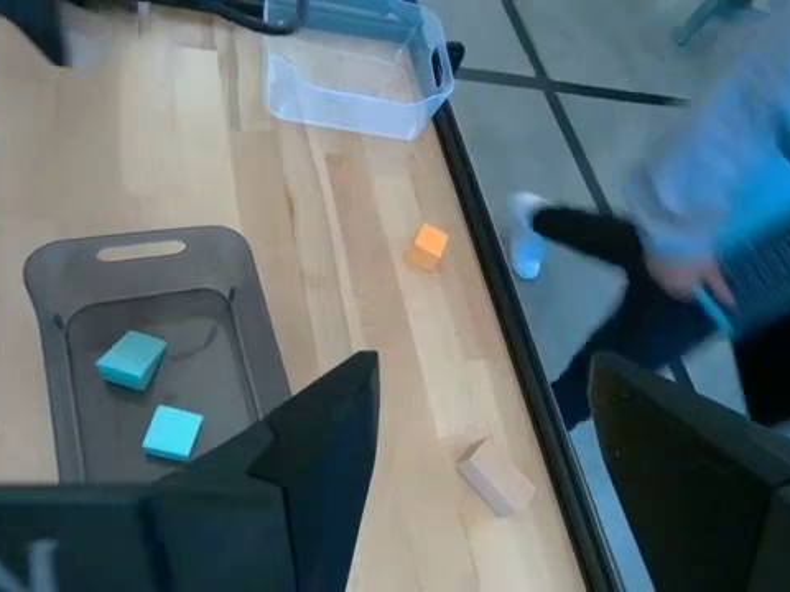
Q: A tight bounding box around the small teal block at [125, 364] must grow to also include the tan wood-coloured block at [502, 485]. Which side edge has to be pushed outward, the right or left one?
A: right
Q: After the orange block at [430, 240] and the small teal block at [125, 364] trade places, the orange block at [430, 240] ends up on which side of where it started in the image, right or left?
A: left
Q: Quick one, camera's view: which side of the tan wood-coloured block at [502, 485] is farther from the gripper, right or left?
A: right
